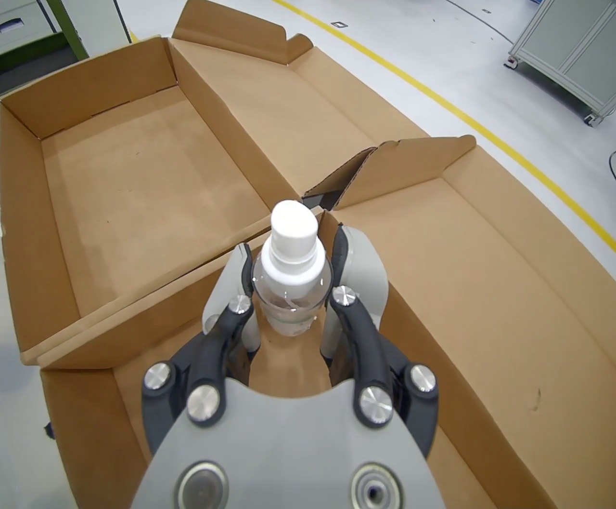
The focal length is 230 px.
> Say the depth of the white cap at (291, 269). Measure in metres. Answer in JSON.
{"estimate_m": 0.091}
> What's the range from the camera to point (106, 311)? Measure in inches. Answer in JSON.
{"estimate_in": 5.6}
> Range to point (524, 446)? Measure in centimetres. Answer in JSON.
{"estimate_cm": 11.9}
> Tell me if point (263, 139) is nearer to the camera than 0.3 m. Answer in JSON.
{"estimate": true}
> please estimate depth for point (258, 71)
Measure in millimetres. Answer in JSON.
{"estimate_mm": 317}
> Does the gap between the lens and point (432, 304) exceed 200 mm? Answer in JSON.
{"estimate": false}
